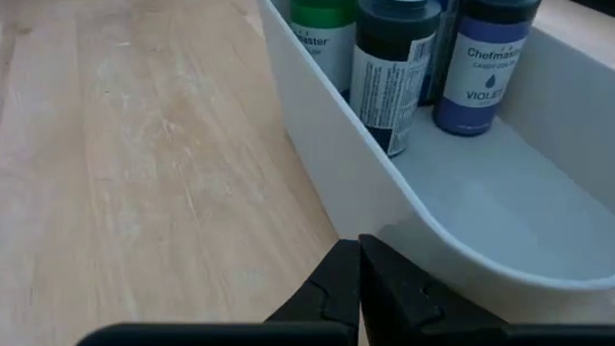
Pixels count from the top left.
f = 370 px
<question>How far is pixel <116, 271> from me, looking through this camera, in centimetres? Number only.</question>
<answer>15.8</answer>
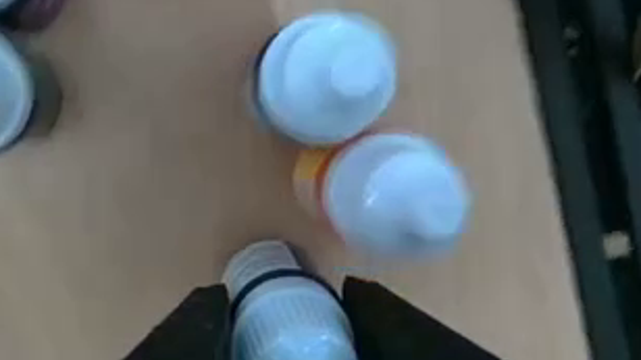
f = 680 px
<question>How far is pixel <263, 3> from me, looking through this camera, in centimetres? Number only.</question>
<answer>12.2</answer>
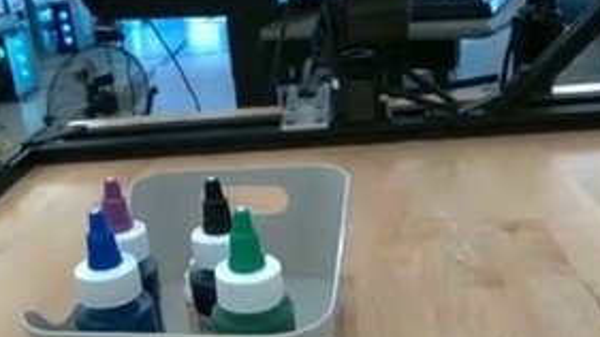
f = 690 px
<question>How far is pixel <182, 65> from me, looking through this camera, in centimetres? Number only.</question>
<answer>338.1</answer>
